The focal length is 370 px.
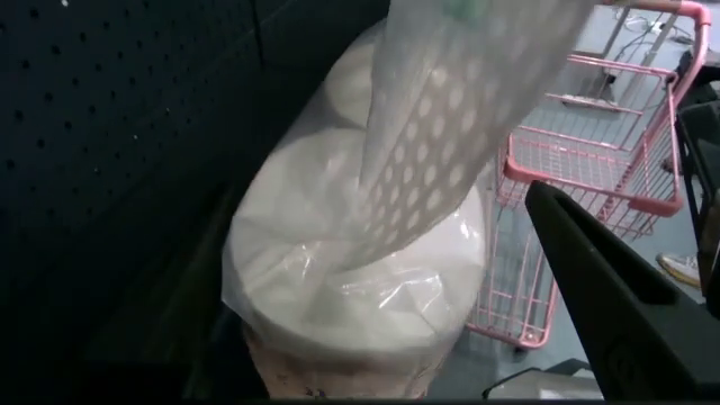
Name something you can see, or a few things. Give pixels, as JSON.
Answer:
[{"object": "pink cart", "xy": [595, 146]}]

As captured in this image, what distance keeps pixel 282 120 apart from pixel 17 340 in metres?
0.307

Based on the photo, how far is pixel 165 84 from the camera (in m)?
0.380

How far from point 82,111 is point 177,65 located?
11.8 cm

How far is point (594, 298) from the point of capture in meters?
0.085

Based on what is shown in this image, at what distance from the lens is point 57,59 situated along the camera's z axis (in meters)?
0.278

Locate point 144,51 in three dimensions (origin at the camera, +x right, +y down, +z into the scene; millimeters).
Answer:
(-205, -149, 347)

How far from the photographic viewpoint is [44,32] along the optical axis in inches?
10.50

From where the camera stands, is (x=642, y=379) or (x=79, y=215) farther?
(x=79, y=215)

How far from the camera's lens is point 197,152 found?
1.316ft

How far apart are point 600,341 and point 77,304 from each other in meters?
0.349

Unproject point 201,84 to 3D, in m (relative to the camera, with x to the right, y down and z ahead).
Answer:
(-0.185, -0.143, 0.428)

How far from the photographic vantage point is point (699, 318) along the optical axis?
0.232 feet

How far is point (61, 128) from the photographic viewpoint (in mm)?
290

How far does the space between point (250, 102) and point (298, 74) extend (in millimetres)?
93

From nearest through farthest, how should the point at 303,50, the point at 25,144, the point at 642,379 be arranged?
the point at 642,379
the point at 25,144
the point at 303,50

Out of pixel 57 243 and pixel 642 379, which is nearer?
pixel 642 379

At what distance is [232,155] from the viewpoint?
40.2 centimetres
